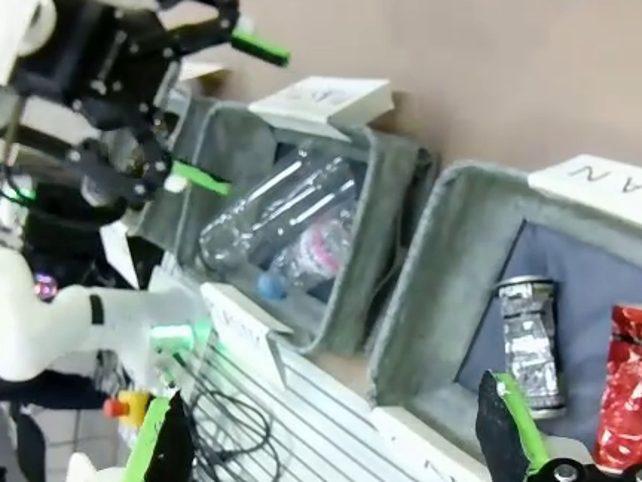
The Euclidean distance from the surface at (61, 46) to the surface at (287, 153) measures 42.2 cm.
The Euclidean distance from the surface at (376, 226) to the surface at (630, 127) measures 24.4 cm.
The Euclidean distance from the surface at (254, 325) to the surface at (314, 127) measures 20.9 cm.
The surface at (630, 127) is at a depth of 40.3 cm.
